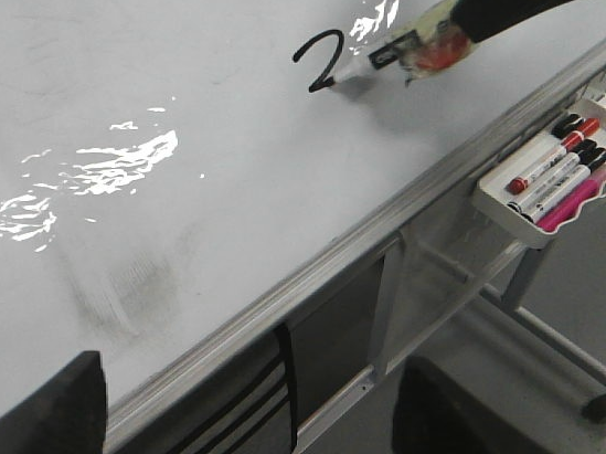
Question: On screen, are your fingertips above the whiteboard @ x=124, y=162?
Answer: no

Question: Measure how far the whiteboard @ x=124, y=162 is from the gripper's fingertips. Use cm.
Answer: 17.9 cm

